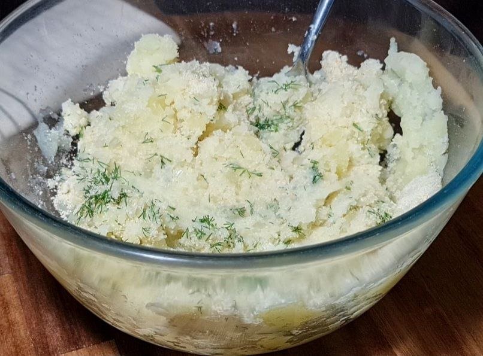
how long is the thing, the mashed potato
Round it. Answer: roughly 18 centimetres
